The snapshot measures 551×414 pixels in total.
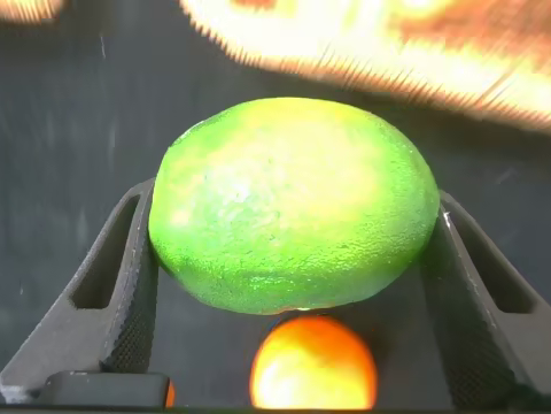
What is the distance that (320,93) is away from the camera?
217 mm

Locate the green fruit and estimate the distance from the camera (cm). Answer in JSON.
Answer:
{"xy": [294, 201], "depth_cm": 8.3}

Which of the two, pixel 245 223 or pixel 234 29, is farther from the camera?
pixel 234 29

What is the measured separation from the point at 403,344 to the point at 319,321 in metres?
0.062

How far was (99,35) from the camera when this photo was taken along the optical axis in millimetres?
215

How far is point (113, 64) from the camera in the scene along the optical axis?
219 millimetres

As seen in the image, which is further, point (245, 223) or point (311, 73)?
point (311, 73)

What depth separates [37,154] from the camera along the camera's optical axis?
236mm

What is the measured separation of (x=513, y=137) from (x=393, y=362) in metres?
0.162

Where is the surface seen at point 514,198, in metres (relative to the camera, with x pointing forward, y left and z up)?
(0.227, -0.142, 0.005)

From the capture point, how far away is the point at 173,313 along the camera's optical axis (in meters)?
0.262

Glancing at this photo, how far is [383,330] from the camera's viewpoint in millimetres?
253

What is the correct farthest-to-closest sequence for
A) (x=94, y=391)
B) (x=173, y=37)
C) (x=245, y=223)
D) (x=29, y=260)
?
(x=29, y=260), (x=173, y=37), (x=245, y=223), (x=94, y=391)

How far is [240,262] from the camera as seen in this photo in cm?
8.6

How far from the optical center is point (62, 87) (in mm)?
224

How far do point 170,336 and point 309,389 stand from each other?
0.363 feet

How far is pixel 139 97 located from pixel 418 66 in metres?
0.157

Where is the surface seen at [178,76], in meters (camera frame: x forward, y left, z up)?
(0.218, 0.057, 0.077)
